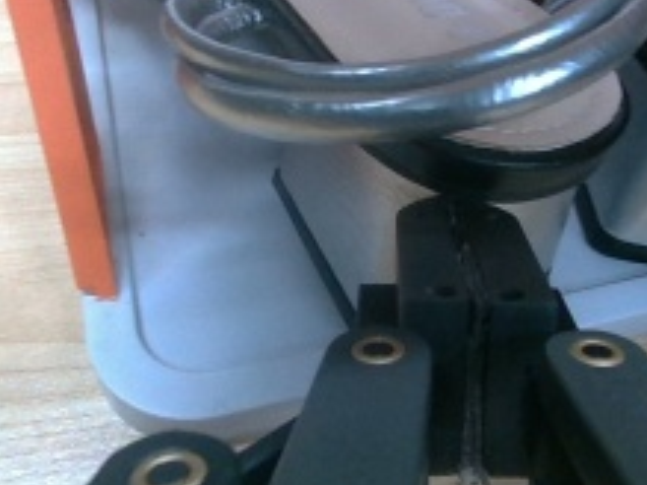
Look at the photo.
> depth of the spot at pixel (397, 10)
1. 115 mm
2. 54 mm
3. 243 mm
1
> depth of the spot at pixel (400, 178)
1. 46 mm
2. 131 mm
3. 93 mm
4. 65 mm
3
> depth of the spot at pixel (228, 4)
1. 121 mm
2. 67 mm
1
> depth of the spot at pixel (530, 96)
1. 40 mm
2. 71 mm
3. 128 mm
2
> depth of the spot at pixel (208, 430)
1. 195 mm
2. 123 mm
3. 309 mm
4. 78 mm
2
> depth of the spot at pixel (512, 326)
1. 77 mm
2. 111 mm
1
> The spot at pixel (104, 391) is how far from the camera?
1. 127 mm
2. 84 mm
1
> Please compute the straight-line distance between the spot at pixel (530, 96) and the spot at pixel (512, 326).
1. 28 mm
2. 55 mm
1
